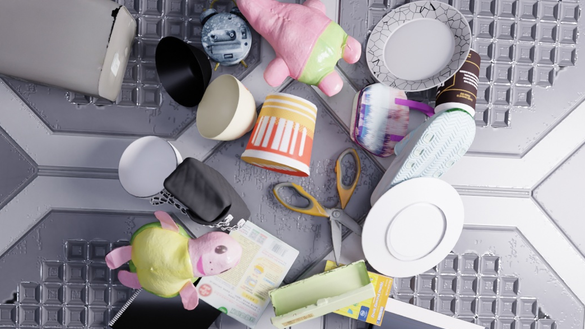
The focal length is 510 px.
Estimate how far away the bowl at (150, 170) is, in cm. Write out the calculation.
Edges: (165, 139), (128, 193)
Real size ~ 11.6 cm
Size in the image = sqrt((165 - 128)**2 + (193 - 139)**2) = 65 px
Distance = focal length * real size / size in the image = 510 * 11.6 / 65 = 91.0 cm
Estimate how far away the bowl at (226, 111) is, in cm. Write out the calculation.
Edges: (226, 74), (226, 140)
Real size ~ 11.9 cm
Size in the image = 140 - 74 = 66 px
Distance = focal length * real size / size in the image = 510 * 11.9 / 66 = 92.0 cm
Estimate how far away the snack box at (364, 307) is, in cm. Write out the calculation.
Edges: (324, 270), (391, 289)
Real size ~ 13.1 cm
Size in the image = sqrt((391 - 324)**2 + (289 - 270)**2) = 70 px
Distance = focal length * real size / size in the image = 510 * 13.1 / 70 = 95.4 cm
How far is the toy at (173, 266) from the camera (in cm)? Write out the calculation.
Edges: (105, 260), (241, 248)
Real size ~ 24.0 cm
Size in the image = sqrt((241 - 105)**2 + (260 - 248)**2) = 137 px
Distance = focal length * real size / size in the image = 510 * 24.0 / 137 = 89.3 cm
